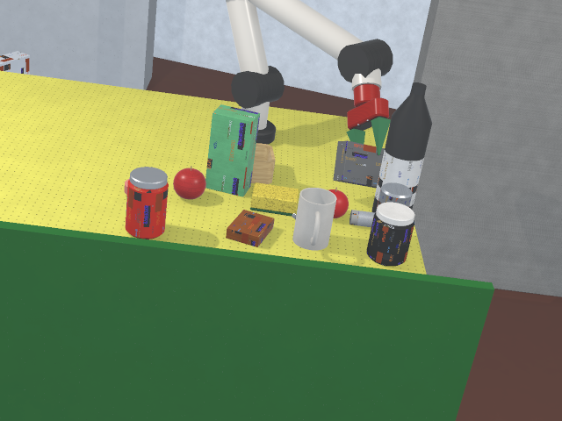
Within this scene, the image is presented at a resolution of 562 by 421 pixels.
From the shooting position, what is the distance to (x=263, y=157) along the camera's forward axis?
2.090 meters

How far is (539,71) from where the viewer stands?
9.649ft

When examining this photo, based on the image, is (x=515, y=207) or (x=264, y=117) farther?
(x=515, y=207)

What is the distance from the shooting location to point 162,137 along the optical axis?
7.123 feet

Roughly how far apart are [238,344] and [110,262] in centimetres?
24.3

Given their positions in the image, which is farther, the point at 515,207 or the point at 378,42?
the point at 515,207

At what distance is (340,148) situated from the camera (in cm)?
196.5

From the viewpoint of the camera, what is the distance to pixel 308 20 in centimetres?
206.1

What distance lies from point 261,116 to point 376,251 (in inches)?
23.36

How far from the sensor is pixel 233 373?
4.625ft

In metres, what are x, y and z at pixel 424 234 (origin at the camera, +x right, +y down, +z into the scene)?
(0.537, 0.090, 3.246)

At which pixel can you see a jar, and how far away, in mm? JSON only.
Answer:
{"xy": [147, 203], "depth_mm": 1682}

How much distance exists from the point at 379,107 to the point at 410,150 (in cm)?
18.1

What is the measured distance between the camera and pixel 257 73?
2141 mm

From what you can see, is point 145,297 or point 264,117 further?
point 264,117

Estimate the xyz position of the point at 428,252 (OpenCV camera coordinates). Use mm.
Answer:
(556, 158, 3282)

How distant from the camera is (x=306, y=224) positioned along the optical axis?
1.754 metres

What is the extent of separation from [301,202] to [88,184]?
488 millimetres

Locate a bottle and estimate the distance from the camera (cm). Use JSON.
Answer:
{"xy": [406, 143], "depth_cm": 183.9}
